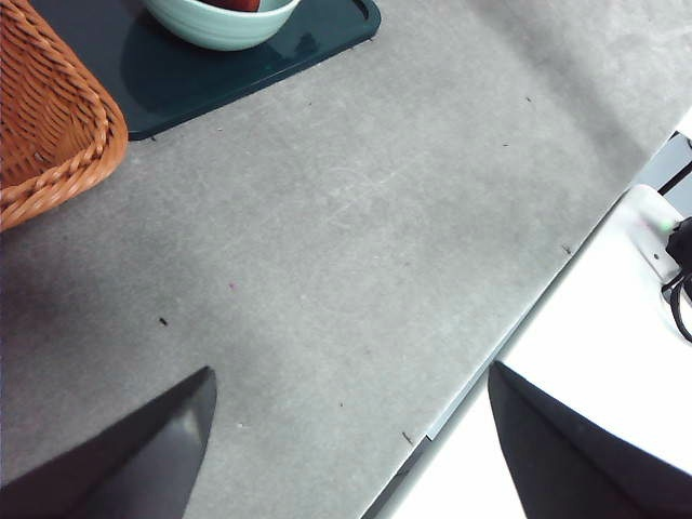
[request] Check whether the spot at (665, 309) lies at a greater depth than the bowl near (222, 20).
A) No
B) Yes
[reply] B)
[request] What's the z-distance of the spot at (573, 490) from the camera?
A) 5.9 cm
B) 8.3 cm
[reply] B)
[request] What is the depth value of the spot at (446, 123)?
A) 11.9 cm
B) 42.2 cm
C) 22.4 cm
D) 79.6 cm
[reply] B)
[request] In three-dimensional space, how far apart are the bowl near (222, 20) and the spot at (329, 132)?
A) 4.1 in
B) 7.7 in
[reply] A)
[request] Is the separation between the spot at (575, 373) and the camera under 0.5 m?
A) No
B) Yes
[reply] B)
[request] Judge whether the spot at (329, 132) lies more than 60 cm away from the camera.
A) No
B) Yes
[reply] A)
